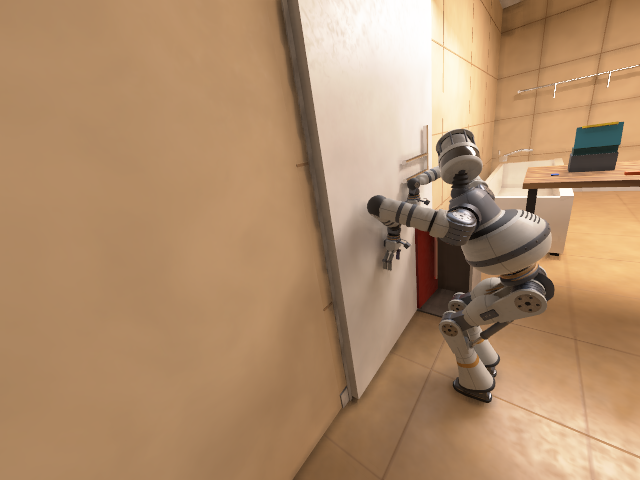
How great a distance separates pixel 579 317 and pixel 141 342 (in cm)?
227.5

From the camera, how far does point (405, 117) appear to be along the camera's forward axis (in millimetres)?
1341

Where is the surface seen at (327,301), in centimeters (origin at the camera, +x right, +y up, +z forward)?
(3.3, -26.7, 107.5)

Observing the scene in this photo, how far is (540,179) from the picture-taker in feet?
4.98

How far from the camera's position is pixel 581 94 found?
11.278 feet

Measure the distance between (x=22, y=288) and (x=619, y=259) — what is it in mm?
3383

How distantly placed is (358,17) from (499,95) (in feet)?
14.25

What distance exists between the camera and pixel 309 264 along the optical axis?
37.78 inches

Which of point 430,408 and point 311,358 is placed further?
point 430,408

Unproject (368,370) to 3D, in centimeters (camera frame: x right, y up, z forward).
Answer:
(25.9, -69.6, 132.0)

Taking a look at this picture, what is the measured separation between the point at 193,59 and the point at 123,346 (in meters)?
0.66

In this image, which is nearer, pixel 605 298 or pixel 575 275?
pixel 605 298

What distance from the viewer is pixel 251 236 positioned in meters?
0.74

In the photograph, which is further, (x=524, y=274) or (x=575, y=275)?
(x=575, y=275)

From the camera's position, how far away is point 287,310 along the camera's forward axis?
0.89 metres

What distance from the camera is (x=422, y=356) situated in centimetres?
147.3

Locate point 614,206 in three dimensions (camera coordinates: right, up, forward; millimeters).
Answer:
(3624, 412, 3047)

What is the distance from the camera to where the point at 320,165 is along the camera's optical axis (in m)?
0.88

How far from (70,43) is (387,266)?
1.33 m

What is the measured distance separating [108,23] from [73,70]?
116mm

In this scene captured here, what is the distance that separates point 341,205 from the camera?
0.98 meters

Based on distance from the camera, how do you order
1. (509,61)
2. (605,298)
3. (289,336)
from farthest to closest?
(509,61)
(605,298)
(289,336)

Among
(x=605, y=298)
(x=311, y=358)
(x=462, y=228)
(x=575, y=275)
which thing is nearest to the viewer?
(x=462, y=228)
